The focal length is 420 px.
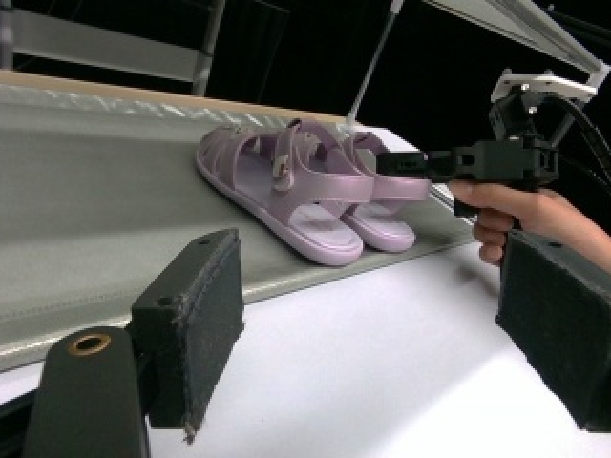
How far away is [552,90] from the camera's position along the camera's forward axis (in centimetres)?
31.8

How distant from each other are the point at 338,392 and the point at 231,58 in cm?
196.4

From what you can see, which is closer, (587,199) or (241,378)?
(241,378)

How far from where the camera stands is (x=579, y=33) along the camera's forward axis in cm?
109.5

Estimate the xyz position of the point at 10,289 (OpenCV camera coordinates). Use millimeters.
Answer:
(-130, 27, 192)

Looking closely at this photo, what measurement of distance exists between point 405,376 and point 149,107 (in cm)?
33.7

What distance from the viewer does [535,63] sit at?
44.89 inches

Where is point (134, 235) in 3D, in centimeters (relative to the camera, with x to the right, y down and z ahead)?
(-9.9, 0.4, 24.9)

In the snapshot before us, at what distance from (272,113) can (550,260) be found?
0.481 meters

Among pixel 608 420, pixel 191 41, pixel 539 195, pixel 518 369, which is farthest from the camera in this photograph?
pixel 191 41

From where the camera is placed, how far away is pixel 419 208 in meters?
0.442

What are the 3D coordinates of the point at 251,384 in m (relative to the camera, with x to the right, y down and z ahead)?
(-0.025, 0.072, 0.194)

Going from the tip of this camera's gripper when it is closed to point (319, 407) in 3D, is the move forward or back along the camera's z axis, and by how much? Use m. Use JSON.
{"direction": "forward", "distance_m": 0.083}

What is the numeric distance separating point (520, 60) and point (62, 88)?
121.9cm

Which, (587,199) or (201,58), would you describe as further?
(201,58)

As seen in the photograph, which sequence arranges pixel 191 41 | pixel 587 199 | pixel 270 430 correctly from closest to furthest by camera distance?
pixel 270 430 → pixel 587 199 → pixel 191 41

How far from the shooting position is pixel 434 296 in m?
0.309

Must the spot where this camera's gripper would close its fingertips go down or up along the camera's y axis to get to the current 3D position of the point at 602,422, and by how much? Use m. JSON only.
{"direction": "down", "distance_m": 0.028}

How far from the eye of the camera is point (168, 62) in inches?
72.37

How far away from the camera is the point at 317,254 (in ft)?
0.885

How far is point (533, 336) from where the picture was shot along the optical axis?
8.8 centimetres

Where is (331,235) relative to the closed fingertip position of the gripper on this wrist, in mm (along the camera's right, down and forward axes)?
(0, -3, 170)

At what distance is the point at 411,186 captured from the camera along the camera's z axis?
1.006ft

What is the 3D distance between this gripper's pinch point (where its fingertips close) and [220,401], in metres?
0.111

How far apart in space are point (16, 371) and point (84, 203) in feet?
0.394

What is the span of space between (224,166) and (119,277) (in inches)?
4.92

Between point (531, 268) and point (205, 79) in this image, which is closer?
point (531, 268)
